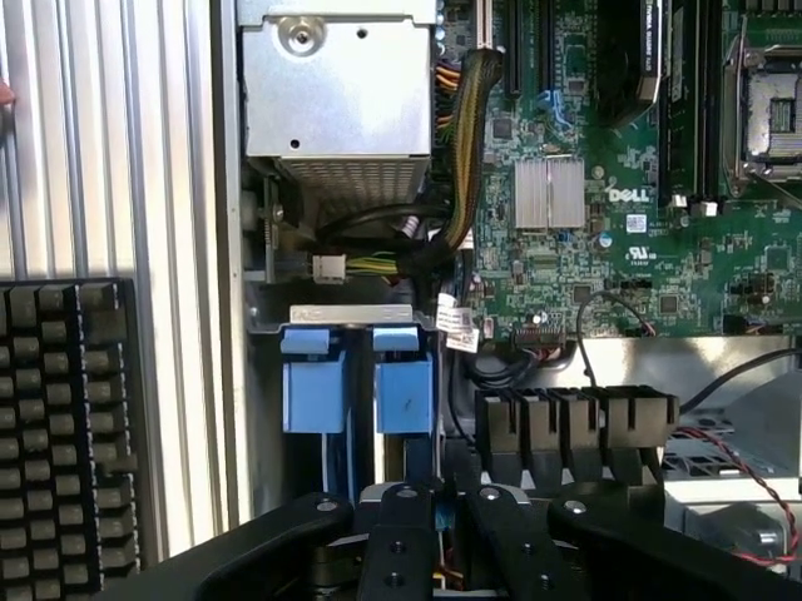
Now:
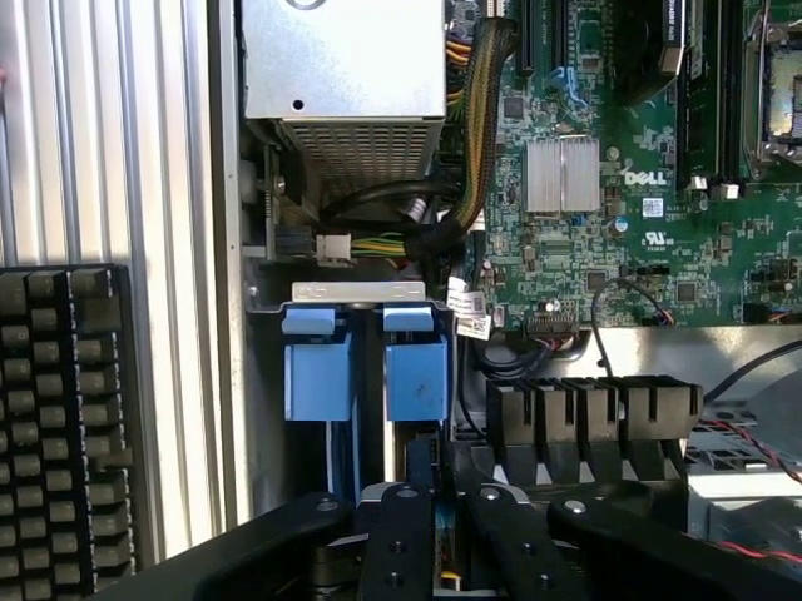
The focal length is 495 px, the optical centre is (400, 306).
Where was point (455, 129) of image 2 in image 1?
[445, 151]
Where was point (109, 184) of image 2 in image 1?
[115, 200]
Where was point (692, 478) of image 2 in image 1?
[668, 484]
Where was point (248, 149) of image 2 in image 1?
[249, 180]
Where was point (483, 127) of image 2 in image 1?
[470, 153]
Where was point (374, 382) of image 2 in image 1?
[367, 394]
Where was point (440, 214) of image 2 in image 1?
[431, 233]
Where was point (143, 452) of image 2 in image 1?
[147, 458]
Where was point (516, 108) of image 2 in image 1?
[505, 129]
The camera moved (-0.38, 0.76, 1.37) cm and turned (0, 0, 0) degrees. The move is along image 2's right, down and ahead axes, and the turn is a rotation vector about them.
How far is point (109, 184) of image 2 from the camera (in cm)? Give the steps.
Match in image 1: (115, 200)
Lens distortion: small
Corrected for the turn = (115, 200) rotated by (0, 0, 0) degrees = (115, 200)
Parallax in y = 200 - 184 = 16 px
Pixels from centre = 200 - 306 = -106 px
Depth = (focal length * move down - pixels from centre * move ahead) / parallax = (495 * 0.76 - (-106) * 1.37) / 16 = (376.2 - (-145.22)) / 16 = 521.42 / 16 = 32.6 cm
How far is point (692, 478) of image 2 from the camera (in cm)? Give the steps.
Match in image 1: (668, 484)
Lens distortion: small
Corrected for the turn = (668, 484) rotated by (0, 0, 0) degrees = (668, 484)
Parallax in x = 668 - 692 = -24 px
Pixels from centre = 668 - 400 = 268 px
Depth = (focal length * move right - pixels from centre * move ahead) / parallax = (495 * (-0.38) - 268 * 1.37) / (-24) = (-188.1 - 367.16) / (-24) = -555.26 / (-24) = 23.1 cm
